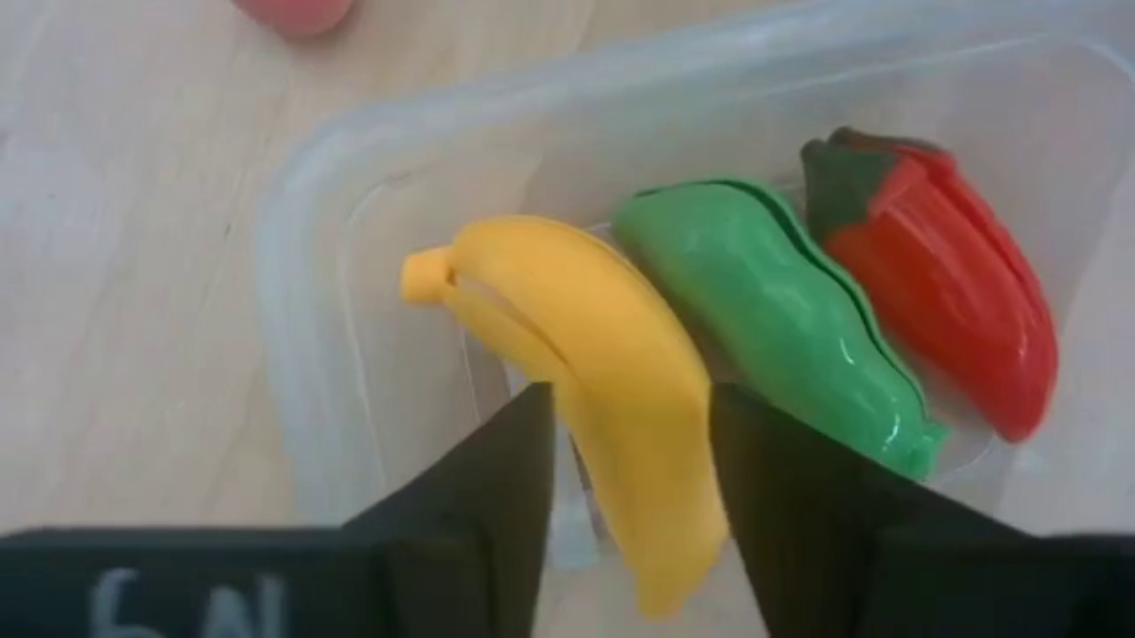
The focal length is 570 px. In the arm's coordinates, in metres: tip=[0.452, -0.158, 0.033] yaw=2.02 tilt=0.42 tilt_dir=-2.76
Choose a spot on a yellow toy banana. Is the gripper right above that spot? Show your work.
Yellow toy banana: at (538, 286)
Spot straight below the gripper: (618, 414)
Offset right in the image ≈ -0.016 m
Offset up in the image ≈ 0.025 m
Image right, in the arm's axes = (cos(yaw), sin(yaw)) = (cos(2.02), sin(2.02)) = (-0.434, 0.901)
Image up, in the arm's axes = (-sin(yaw), cos(yaw)) = (-0.901, -0.434)
Move = offset right × image right + offset up × image up = -0.016 × (-0.434, 0.901) + 0.025 × (-0.901, -0.434) = (-0.016, -0.025) m
New position = tip + move = (0.452, -0.158) + (-0.016, -0.025) = (0.436, -0.183) m
Distance to move = √((-0.016)² + (-0.025)²) = 0.030 m
Lined up (within 0.02 m)? 0.030 ≥ 0.02, so no
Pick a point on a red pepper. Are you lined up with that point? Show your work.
Red pepper: at (905, 224)
Spot straight below the gripper: (618, 414)
Offset right in the image ≈ 0.060 m
Offset up in the image ≈ 0.039 m
Image right, in the arm's axes = (cos(yaw), sin(yaw)) = (cos(2.02), sin(2.02)) = (-0.434, 0.901)
Image up, in the arm's axes = (-sin(yaw), cos(yaw)) = (-0.901, -0.434)
Move = offset right × image right + offset up × image up = 0.060 × (-0.434, 0.901) + 0.039 × (-0.901, -0.434) = (-0.061, 0.037) m
New position = tip + move = (0.452, -0.158) + (-0.061, 0.037) = (0.391, -0.121) m
Distance to move = √((-0.061)² + 0.037²) = 0.071 m
Lined up (within 0.02 m)? 0.071 ≥ 0.02, so no
